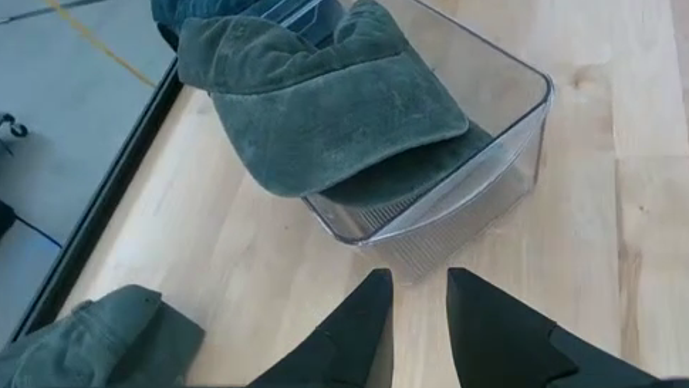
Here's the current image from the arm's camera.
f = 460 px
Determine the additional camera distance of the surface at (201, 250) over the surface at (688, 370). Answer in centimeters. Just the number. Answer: 19.7
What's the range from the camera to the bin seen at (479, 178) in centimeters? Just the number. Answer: 26.2
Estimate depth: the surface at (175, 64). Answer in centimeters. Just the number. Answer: 61.9
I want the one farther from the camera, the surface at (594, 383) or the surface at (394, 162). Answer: surface at (394, 162)
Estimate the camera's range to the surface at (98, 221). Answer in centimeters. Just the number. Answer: 51.0
